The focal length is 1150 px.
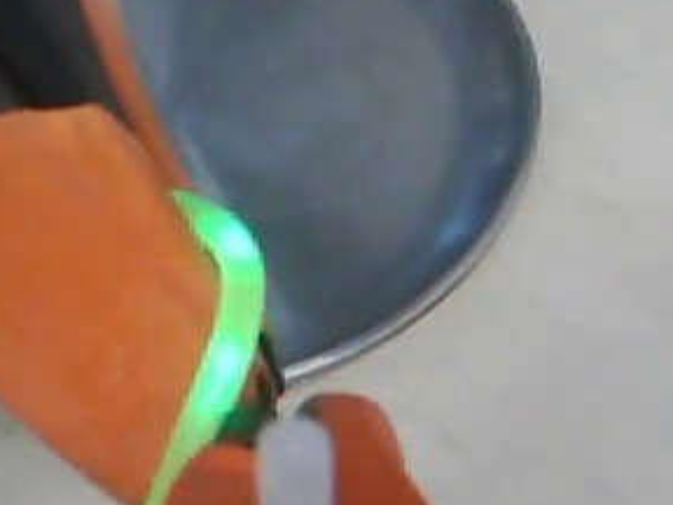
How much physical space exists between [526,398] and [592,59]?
0.137 m

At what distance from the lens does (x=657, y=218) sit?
0.365m

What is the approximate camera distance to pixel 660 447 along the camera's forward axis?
321 mm

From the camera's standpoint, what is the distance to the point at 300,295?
13.87 inches

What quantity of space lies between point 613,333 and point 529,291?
0.027 metres

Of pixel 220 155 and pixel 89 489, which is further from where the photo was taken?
pixel 220 155

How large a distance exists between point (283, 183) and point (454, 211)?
5.8 centimetres

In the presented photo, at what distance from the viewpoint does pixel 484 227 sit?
0.358m

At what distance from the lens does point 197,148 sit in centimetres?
39.5

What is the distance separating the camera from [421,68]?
0.404 meters

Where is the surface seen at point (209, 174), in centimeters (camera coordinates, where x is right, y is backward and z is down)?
(-4.3, -38.8, -2.7)

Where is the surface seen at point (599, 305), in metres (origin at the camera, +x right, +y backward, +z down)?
(0.078, -0.349, 0.015)

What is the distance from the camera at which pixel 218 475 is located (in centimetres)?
10.0

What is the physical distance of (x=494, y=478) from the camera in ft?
1.047

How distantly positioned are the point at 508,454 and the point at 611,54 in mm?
159

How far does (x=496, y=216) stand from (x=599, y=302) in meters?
0.040

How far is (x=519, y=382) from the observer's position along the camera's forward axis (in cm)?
33.5

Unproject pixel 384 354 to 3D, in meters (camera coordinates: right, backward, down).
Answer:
(0.014, -0.343, 0.030)

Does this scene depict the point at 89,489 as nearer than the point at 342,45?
Yes

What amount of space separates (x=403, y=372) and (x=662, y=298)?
0.081 metres
